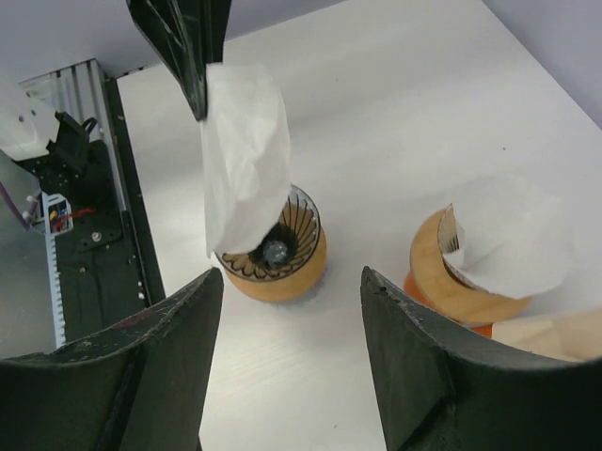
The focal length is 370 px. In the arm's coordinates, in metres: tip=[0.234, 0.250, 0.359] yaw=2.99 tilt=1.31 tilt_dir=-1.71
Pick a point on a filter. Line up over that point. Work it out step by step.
Filter: at (242, 161)
Going straight down, the gripper lands at: (310, 361)
Gap right in the image ≈ -0.020 m
Gap up in the image ≈ 0.045 m
Image right, in the arm's axes = (cos(yaw), sin(yaw)) = (cos(2.99), sin(2.99)) = (-0.989, 0.151)
Image up, in the arm's axes = (-sin(yaw), cos(yaw)) = (-0.151, -0.989)
Move = gap right × image right + gap up × image up = -0.020 × (-0.989, 0.151) + 0.045 × (-0.151, -0.989) = (0.013, -0.048) m
Goal = tip + move = (0.234, 0.250) + (0.013, -0.048) = (0.247, 0.202) m
Distance to move = √(0.013² + (-0.048)²) = 0.050 m
Lined up already (within 0.02 m)? 0.050 ≥ 0.02, so no
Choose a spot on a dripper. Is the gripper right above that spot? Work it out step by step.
Dripper: at (282, 254)
Going straight down, the gripper lands at: (310, 361)
Gap right in the image ≈ -0.029 m
Gap up in the image ≈ 0.110 m
Image right, in the arm's axes = (cos(yaw), sin(yaw)) = (cos(2.99), sin(2.99)) = (-0.989, 0.151)
Image up, in the arm's axes = (-sin(yaw), cos(yaw)) = (-0.151, -0.989)
Move = gap right × image right + gap up × image up = -0.029 × (-0.989, 0.151) + 0.110 × (-0.151, -0.989) = (0.012, -0.113) m
Goal = tip + move = (0.234, 0.250) + (0.012, -0.113) = (0.246, 0.137) m
Distance to move = √(0.012² + (-0.113)²) = 0.114 m
Lined up (within 0.02 m)? 0.114 ≥ 0.02, so no
